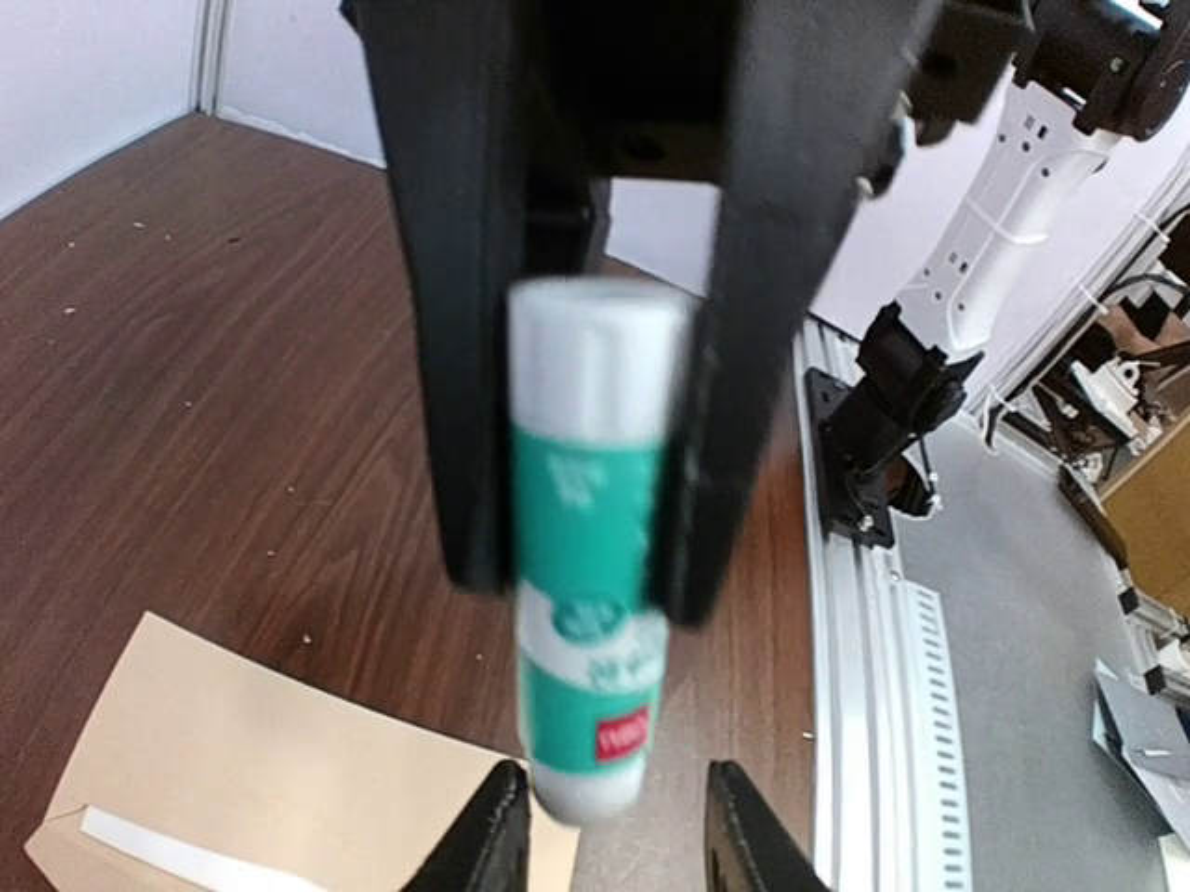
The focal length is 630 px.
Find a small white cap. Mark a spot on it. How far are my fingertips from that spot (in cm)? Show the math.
Where the fingertips would meet: at (617, 788), depth ≈ 9.3 cm
Small white cap: at (597, 342), depth ≈ 5.5 cm
Forward = object depth - fingertip depth = 5.5 - 9.3 = -3.8 cm
Right of the fingertips ≈ -0.2 cm
Down from the fingertips ≈ -6.4 cm
Straight-line distance = sqrt(forward^2 + right^2 + down^2) = sqrt((-3.8)^2 + (-0.2)^2 + (-6.4)^2) = 7.4 cm
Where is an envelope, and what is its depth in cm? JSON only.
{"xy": [212, 753], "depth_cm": 20.5}
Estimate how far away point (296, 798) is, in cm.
20.9
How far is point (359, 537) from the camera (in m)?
0.30
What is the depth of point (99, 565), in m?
0.23
